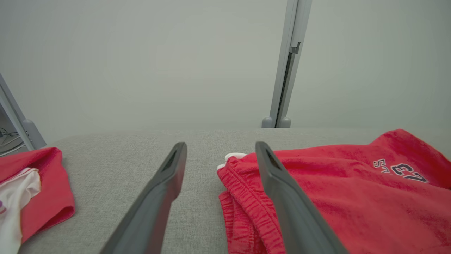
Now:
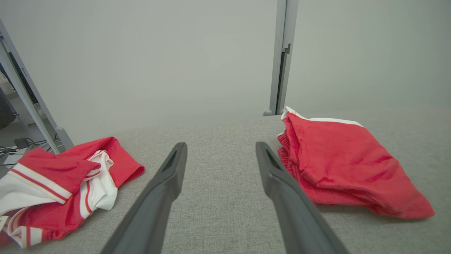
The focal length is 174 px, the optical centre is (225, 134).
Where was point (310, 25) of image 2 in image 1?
[325, 22]
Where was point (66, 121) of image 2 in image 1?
[36, 114]
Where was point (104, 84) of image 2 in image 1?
[77, 74]
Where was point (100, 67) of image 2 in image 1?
[73, 54]
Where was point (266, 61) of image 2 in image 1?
[270, 60]
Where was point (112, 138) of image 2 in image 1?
[54, 149]
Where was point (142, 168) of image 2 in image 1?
[72, 207]
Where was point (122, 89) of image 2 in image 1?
[99, 82]
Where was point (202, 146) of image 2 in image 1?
hidden
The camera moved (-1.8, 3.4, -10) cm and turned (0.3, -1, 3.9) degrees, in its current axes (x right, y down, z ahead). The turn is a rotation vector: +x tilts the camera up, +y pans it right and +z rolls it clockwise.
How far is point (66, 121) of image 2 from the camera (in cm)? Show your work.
Match in image 1: (36, 114)
Lens distortion: too large to triangulate
Depth ≈ 74.9 cm
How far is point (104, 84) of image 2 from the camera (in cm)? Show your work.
Match in image 1: (77, 74)
Lens distortion: too large to triangulate
Depth ≈ 67.6 cm
